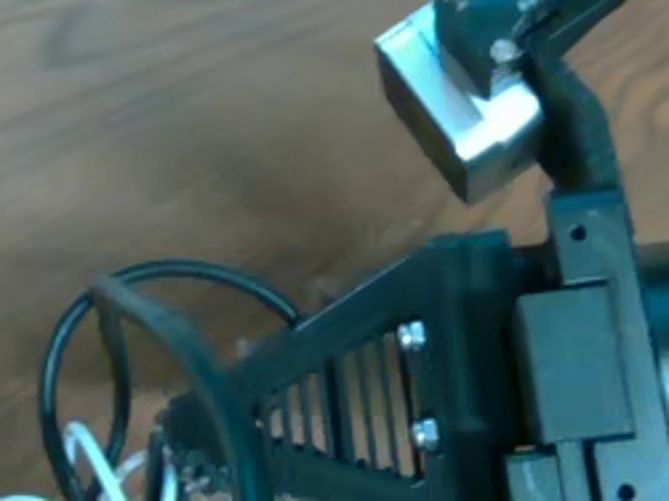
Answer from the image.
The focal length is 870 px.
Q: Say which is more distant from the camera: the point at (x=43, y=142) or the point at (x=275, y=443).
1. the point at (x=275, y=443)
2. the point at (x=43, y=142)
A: 2
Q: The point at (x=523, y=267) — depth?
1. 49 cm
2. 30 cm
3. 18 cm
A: 3
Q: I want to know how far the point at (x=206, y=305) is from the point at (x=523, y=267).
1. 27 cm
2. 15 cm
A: 1
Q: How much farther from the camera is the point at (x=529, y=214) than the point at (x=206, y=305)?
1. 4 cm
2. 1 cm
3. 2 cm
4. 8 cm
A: 4
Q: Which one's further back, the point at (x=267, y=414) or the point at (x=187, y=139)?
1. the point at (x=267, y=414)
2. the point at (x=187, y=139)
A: 2
